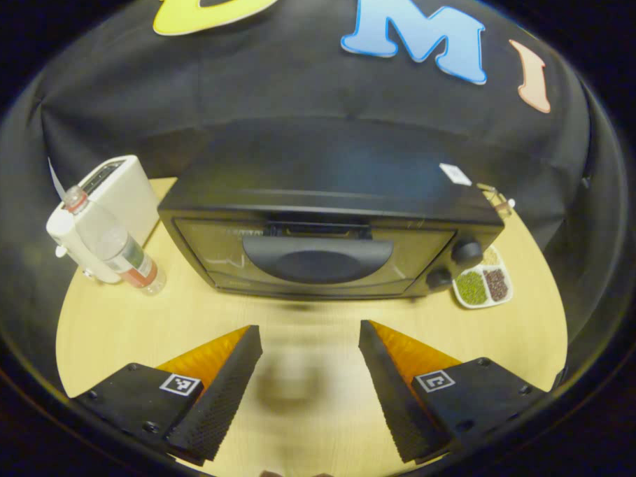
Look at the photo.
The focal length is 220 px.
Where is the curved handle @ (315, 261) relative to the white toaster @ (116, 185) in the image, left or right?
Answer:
right
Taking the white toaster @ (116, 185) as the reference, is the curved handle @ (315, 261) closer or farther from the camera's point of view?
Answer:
closer
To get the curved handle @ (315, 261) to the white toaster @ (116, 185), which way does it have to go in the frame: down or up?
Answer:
up
